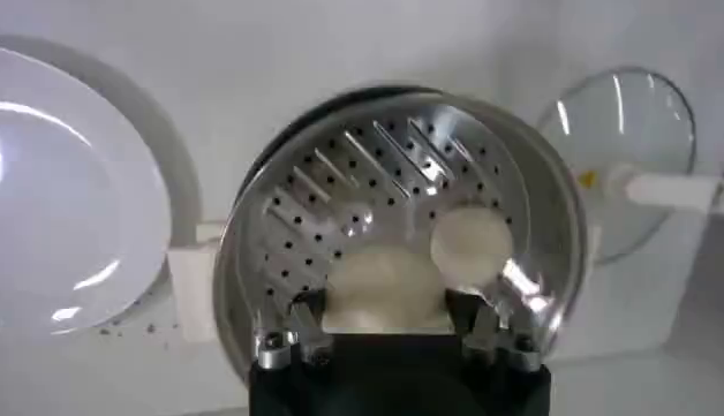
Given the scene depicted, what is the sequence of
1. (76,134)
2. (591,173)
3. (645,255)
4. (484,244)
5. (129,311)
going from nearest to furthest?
(484,244) < (76,134) < (129,311) < (591,173) < (645,255)

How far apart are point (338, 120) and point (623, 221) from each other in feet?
1.829

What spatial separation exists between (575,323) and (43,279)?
78.8 cm

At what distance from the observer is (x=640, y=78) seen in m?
0.537

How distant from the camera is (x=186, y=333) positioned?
0.307m

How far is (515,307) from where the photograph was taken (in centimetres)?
36.5

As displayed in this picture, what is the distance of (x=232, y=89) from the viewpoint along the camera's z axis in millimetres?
435

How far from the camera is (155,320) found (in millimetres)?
498

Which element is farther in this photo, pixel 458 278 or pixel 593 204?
pixel 593 204

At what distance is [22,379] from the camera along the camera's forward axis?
491 mm

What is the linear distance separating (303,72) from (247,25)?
7.5 cm

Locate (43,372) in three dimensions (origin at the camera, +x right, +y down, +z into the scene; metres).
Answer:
(-0.411, 0.213, 0.492)

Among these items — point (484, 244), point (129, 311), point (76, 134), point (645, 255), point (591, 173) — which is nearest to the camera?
point (484, 244)

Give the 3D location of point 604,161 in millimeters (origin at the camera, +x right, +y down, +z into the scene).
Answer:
(365, -69, 564)

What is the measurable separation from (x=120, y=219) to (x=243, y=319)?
23.0cm

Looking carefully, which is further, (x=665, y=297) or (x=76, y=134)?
(x=665, y=297)

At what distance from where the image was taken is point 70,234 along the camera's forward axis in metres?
0.441

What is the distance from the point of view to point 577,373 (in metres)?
0.646

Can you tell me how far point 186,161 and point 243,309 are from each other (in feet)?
0.687

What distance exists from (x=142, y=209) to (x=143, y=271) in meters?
0.078

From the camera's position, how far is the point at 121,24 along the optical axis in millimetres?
394

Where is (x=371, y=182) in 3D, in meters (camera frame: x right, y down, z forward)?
(0.009, -0.023, 0.344)

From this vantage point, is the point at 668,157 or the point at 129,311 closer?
the point at 129,311
